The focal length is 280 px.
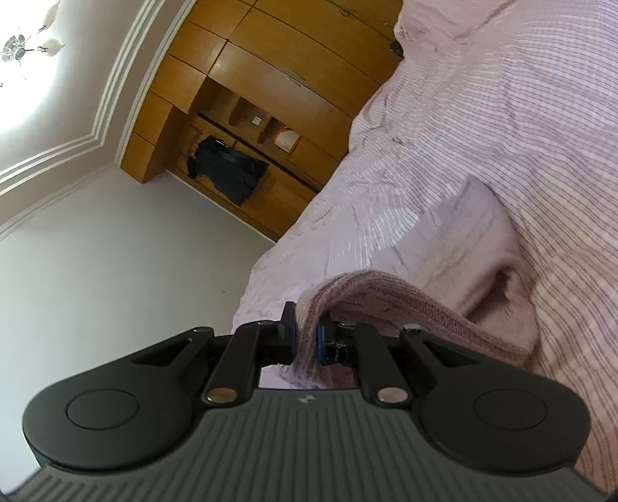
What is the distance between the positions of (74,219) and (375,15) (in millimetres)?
3500

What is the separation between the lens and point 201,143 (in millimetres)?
3297

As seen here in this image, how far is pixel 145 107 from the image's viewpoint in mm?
2690

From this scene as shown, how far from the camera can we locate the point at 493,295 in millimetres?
214

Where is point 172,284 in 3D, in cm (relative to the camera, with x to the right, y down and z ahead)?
(-128.9, 40.5, 252.2)

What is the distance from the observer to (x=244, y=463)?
41mm

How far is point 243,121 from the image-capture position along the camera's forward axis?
3219 mm

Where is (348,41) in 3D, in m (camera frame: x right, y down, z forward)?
(0.374, -1.826, 2.167)

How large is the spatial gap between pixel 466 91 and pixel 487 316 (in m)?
0.39

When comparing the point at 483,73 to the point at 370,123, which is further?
the point at 370,123

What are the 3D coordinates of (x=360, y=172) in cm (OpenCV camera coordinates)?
(17.4, -22.9, 93.2)

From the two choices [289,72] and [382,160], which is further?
[289,72]

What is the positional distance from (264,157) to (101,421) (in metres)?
3.53

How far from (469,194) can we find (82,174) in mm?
3576

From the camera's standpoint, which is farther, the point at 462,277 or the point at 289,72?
the point at 289,72

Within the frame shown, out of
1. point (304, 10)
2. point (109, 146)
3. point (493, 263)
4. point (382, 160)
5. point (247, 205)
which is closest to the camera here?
point (493, 263)

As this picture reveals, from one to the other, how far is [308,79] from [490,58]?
2.40 meters

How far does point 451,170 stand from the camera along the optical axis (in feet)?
1.34

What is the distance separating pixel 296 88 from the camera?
96.12 inches

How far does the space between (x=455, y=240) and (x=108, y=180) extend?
3711mm

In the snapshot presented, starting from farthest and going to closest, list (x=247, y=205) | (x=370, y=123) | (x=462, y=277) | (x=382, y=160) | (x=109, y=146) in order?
(x=247, y=205) → (x=109, y=146) → (x=370, y=123) → (x=382, y=160) → (x=462, y=277)

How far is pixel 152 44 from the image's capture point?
219.3cm

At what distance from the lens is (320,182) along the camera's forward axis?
3041mm
